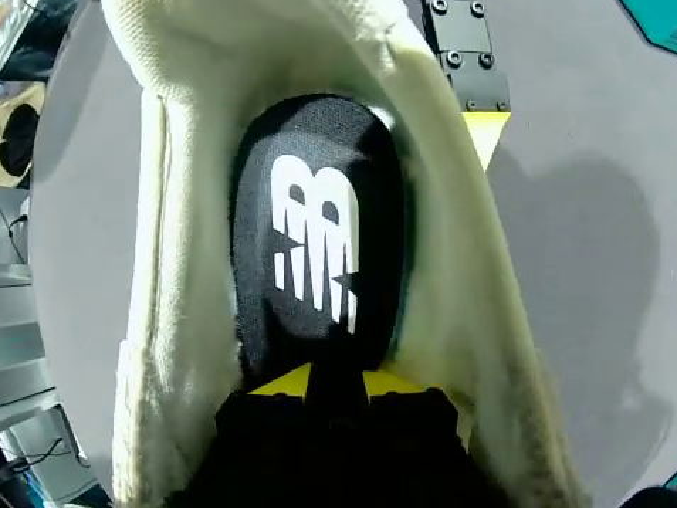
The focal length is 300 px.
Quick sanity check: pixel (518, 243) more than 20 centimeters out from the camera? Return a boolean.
False

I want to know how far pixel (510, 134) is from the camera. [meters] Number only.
0.118

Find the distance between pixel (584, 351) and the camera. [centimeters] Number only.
11.0

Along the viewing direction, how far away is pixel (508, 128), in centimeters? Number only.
11.8

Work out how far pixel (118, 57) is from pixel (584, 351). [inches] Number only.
15.6

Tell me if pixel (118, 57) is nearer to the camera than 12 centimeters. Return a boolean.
False

